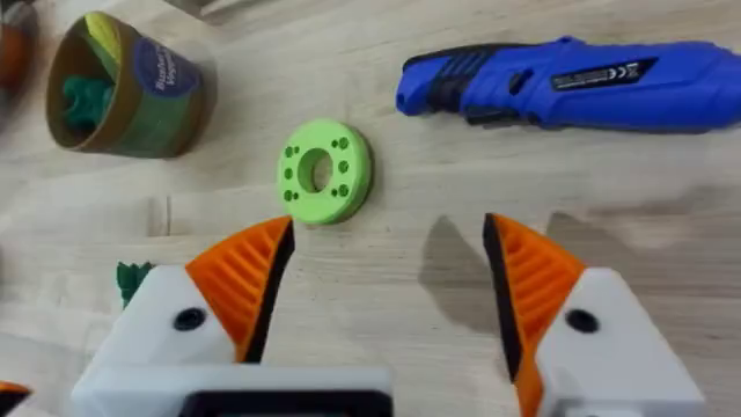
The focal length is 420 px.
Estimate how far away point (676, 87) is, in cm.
20.9
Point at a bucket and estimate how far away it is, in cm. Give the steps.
Position in the image: (147, 126)
Endpoints: (119, 154), (132, 28)
Size in the image = √((132 - 119)² + (154 - 28)²) = 127 px
True size ≈ 12.0 cm
Distance = focal length × true size / size in the image = 420 × 12.0 / 127 = 39.7 cm
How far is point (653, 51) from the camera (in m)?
0.22
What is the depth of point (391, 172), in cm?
33.9
